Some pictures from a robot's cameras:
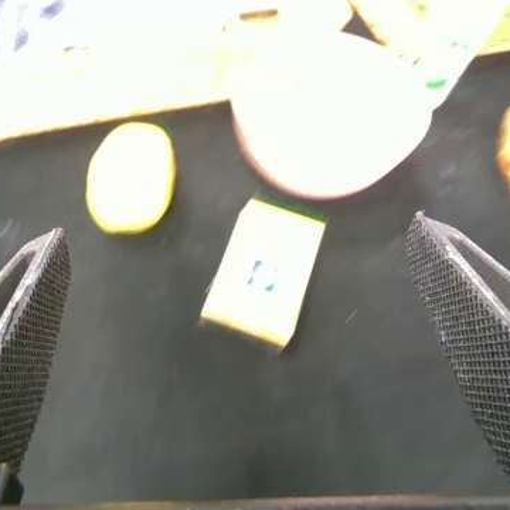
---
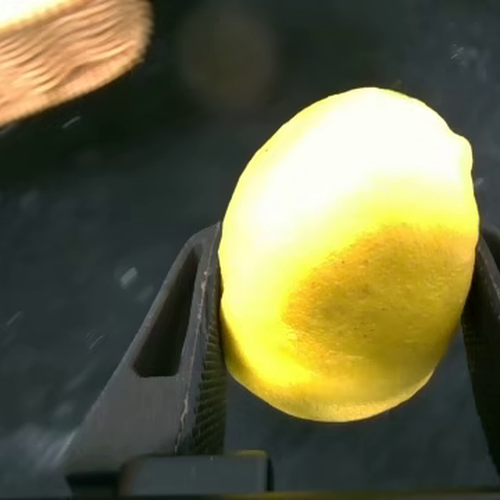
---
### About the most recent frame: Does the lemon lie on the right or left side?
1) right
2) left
1

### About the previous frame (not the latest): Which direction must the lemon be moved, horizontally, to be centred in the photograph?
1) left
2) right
2

